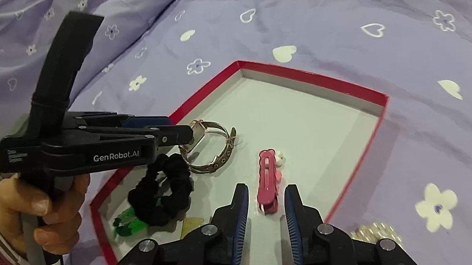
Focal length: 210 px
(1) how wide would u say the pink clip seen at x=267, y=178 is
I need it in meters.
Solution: 0.018 meters
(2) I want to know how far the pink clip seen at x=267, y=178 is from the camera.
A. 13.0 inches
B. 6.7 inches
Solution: B
